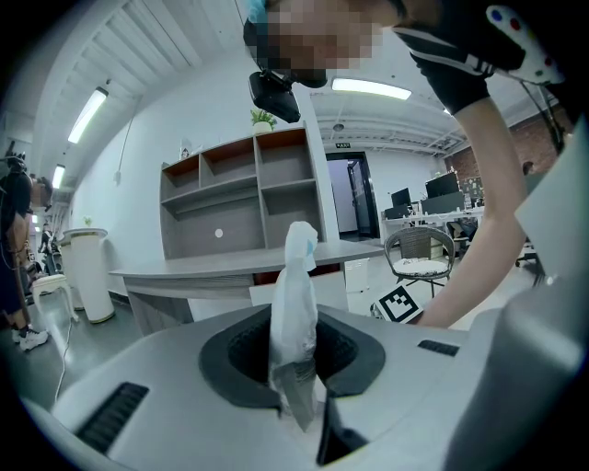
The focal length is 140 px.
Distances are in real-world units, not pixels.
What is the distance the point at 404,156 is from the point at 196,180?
200.97 inches

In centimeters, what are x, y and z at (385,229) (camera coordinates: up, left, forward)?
(12.6, -241.4, 324.1)

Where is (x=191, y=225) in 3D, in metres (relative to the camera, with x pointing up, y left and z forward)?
(0.054, 0.642, 0.769)

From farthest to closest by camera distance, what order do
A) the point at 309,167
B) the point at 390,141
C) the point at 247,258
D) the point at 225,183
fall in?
the point at 390,141, the point at 309,167, the point at 225,183, the point at 247,258

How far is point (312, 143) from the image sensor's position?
726mm

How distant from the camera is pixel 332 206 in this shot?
73.3 cm

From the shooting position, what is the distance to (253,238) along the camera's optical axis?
2.484 ft

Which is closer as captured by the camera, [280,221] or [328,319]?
[328,319]

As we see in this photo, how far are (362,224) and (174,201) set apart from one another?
4167 mm

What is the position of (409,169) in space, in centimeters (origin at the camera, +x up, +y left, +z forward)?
(194.4, -351.4, 320.8)

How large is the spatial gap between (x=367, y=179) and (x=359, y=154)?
82.8cm

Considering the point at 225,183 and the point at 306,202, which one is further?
the point at 306,202

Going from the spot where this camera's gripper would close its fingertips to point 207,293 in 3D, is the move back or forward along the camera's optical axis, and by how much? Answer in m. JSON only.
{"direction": "forward", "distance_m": 0.222}

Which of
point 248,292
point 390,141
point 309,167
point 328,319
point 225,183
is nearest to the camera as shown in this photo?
point 328,319

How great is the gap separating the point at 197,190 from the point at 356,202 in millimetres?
4103

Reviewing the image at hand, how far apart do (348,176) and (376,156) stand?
3.298ft

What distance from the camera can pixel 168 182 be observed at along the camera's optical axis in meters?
0.703

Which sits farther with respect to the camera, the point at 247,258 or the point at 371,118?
the point at 371,118

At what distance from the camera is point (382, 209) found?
330.0 cm

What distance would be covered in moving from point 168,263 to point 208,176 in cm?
51.6

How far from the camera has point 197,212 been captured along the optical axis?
765mm

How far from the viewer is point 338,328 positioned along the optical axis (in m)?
0.065

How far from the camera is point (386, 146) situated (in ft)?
10.108

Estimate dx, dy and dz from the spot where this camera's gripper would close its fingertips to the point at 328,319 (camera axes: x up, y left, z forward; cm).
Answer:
(0.0, -1.4, -3.3)

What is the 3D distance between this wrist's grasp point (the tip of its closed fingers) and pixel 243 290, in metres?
0.268

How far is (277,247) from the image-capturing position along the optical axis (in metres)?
0.644

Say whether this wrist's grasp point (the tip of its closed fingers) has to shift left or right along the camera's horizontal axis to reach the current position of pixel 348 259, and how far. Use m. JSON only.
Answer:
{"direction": "right", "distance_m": 0.105}
